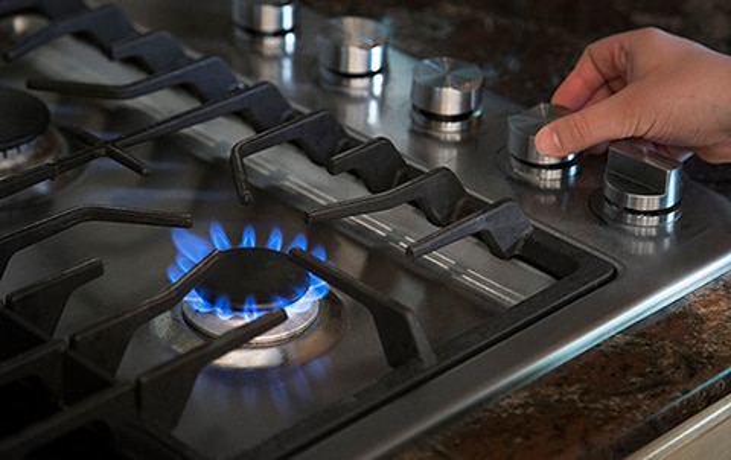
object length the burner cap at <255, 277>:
60 mm
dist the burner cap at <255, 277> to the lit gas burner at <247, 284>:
7 mm
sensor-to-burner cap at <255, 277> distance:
1130 mm
